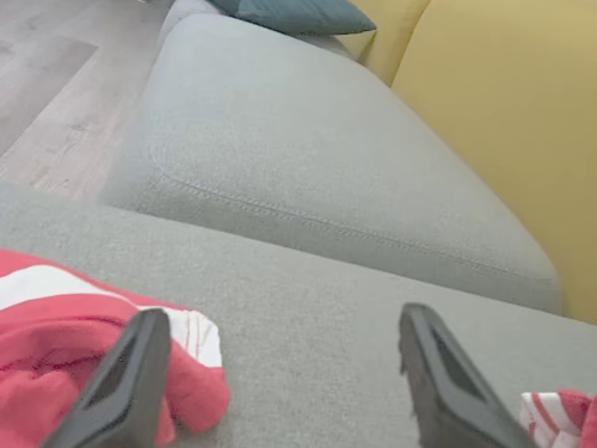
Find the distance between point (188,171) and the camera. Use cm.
Looks like 61.2 cm.

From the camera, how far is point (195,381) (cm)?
Approximately 23.1 cm.

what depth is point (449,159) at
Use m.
Approximately 0.974 m.

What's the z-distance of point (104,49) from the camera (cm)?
Roughly 225.1 cm.

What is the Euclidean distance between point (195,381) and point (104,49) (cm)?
Roughly 225.7 cm.

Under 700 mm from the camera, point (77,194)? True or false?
False

